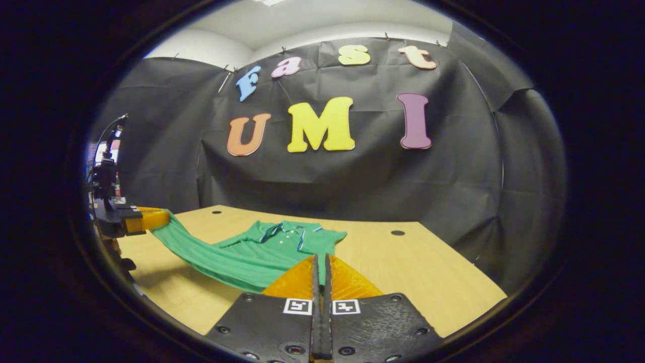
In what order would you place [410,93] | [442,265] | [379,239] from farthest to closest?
[410,93], [379,239], [442,265]

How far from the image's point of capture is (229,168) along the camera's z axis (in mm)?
878

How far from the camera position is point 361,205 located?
727mm

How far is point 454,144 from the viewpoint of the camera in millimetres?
520

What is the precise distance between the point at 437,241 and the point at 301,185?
0.65 metres

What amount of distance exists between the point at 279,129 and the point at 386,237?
776mm

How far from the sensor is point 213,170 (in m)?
0.92

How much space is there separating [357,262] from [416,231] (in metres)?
0.33

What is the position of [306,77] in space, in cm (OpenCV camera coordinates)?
(-10.3, -71.9, 73.9)

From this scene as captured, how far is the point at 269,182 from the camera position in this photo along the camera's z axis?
819mm

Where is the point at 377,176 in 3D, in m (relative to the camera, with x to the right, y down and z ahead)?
(0.234, -0.046, 0.683)

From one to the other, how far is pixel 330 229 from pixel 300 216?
10.18 inches

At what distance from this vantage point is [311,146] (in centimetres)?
74.8

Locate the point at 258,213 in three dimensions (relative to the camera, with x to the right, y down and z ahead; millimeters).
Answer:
(-342, 161, 782)

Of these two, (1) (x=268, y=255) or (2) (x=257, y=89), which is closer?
(1) (x=268, y=255)

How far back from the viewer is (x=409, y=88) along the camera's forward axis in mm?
556

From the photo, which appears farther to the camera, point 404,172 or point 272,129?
point 272,129

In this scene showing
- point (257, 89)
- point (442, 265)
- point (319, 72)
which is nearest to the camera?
point (442, 265)

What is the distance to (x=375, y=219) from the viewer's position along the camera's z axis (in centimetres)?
71.6

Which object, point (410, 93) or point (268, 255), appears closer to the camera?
point (268, 255)

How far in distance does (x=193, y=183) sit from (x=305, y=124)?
0.90 metres

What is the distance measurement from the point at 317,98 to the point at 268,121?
1.054ft

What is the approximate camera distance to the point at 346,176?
2.341ft
